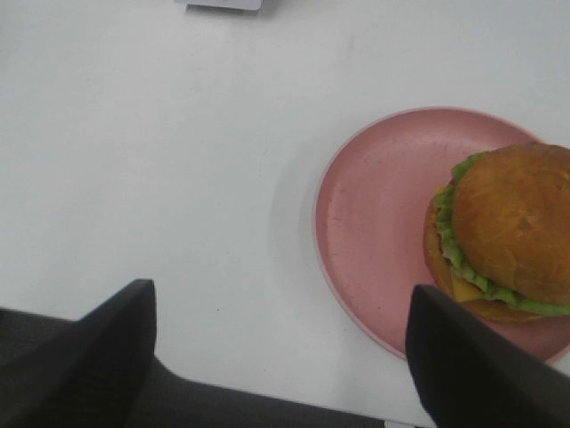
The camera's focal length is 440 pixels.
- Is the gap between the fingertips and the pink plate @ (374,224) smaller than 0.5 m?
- yes
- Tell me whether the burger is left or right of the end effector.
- right
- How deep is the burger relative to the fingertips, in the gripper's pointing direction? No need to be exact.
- 0.10 m
